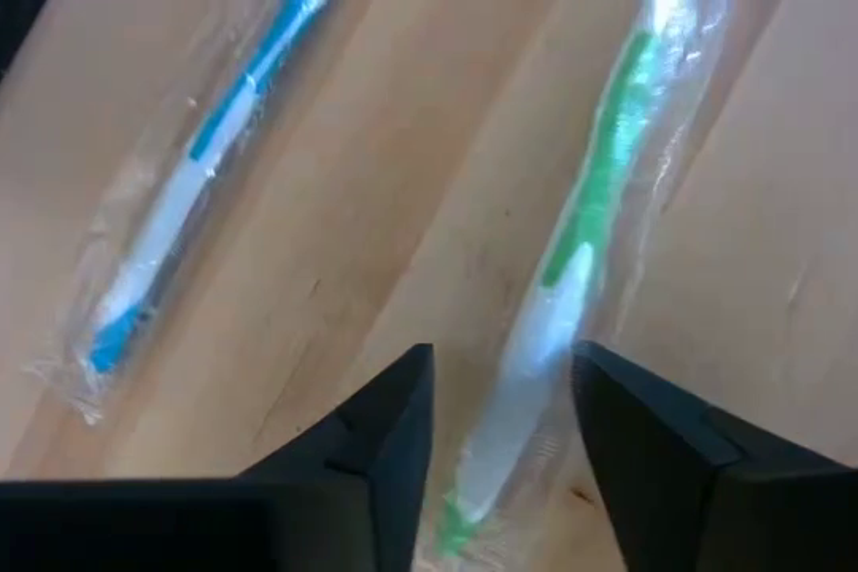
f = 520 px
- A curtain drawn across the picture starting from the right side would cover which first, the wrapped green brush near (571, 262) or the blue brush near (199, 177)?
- the wrapped green brush
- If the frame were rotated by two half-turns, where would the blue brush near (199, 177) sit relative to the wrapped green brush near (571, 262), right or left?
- left
